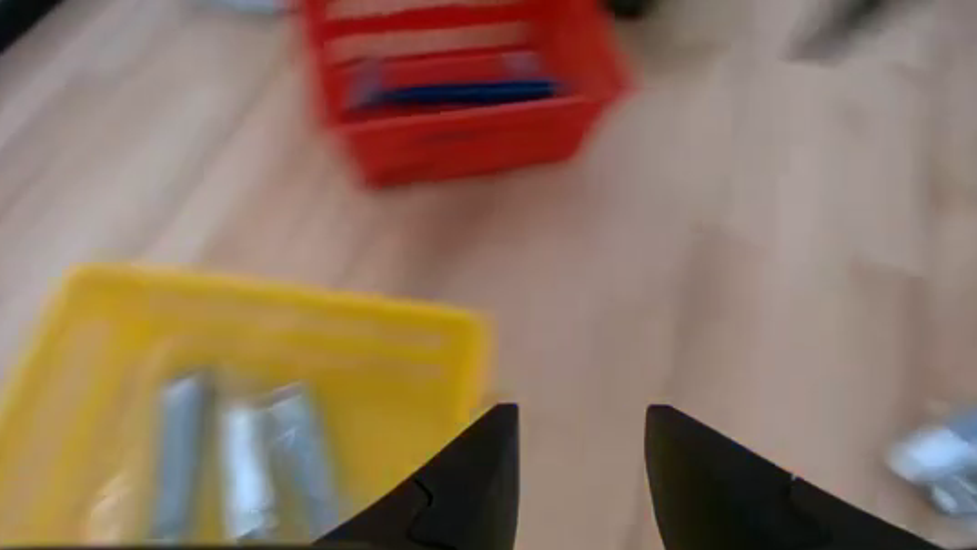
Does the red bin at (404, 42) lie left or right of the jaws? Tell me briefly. Left, no doubt.
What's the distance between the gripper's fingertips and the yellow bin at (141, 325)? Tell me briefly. 20.4 cm in a straight line.
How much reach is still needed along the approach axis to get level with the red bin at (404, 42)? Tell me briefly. About 28.1 cm along the axis.
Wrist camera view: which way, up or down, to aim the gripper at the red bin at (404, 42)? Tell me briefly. Up, in its own frame.
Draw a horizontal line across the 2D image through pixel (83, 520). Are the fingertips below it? No.
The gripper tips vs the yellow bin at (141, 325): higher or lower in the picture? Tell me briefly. The gripper tips are lower in the picture.
